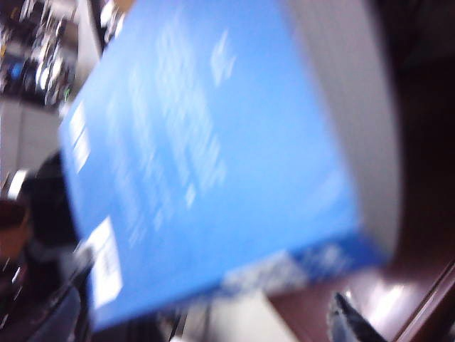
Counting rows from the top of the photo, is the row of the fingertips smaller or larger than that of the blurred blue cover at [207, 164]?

The row number is larger for the fingertips.

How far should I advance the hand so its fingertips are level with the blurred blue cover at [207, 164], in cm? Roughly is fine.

About 8 centimeters along the axis.

